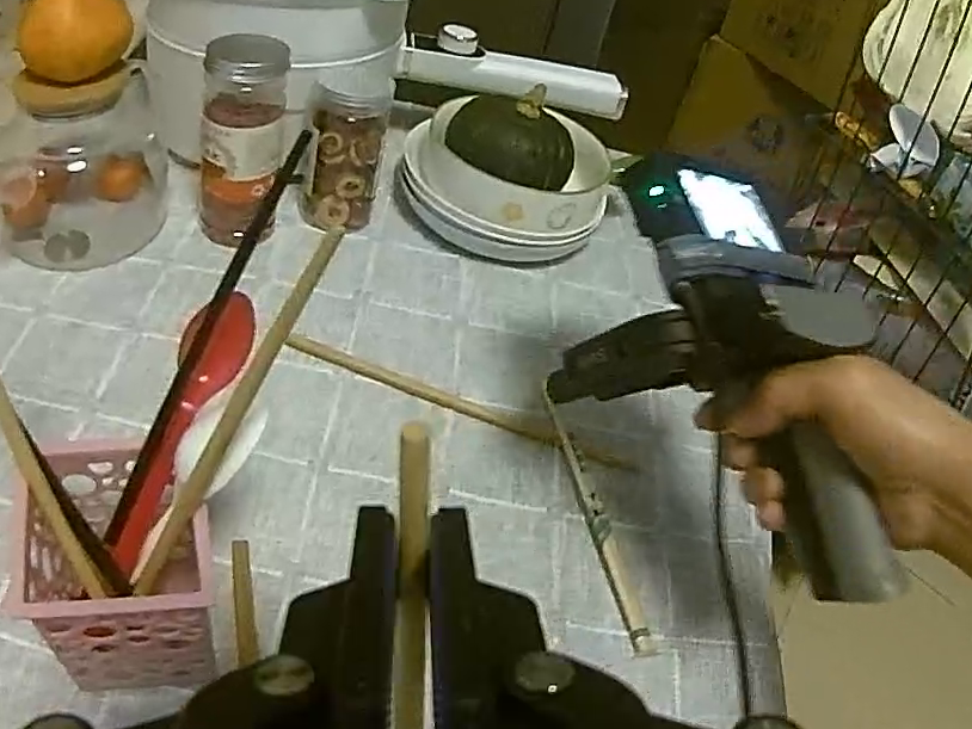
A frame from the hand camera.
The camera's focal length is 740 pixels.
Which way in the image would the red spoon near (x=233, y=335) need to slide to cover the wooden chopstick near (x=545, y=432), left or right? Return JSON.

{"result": "right"}

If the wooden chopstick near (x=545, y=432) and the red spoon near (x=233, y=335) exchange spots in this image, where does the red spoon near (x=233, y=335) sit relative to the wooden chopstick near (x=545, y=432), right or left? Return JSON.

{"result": "right"}

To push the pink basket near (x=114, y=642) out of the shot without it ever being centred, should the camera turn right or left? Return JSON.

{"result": "right"}

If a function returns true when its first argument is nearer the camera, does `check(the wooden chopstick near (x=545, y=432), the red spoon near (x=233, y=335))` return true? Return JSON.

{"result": "no"}

